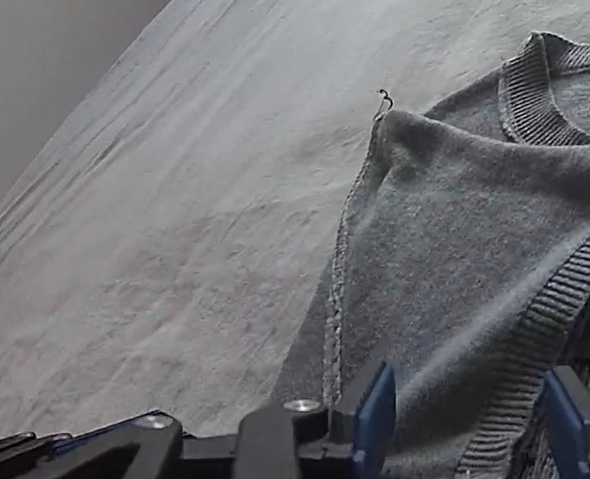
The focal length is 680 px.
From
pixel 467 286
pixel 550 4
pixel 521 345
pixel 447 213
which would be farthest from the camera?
pixel 550 4

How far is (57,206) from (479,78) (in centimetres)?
64.7

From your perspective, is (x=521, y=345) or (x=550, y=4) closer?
(x=521, y=345)

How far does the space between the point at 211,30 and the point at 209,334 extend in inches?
26.46

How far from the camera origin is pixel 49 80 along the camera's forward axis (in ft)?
5.969

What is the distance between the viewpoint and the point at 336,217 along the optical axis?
370mm

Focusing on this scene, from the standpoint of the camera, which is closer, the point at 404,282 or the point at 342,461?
the point at 342,461

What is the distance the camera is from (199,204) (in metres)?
0.520

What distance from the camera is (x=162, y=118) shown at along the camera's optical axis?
0.786m

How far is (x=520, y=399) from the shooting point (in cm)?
20.8

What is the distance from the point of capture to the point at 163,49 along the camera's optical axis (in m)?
1.099

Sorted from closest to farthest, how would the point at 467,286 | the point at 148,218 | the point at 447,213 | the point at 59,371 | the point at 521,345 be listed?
the point at 521,345, the point at 467,286, the point at 447,213, the point at 59,371, the point at 148,218

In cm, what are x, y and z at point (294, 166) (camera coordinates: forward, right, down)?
(45.3, -0.1, -4.8)

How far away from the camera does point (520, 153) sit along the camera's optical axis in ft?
0.945

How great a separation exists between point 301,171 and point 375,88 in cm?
7.9

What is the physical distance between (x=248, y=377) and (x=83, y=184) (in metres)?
0.587

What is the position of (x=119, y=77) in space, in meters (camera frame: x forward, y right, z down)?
(1.208, -0.335, -0.290)

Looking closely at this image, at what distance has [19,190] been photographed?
1.133m

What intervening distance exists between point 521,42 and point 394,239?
15.0 centimetres

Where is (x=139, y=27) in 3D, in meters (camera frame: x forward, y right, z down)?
(2.025, -0.511, -0.643)

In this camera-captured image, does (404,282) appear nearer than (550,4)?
Yes

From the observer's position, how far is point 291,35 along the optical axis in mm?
671

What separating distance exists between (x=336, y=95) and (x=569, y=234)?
0.918ft
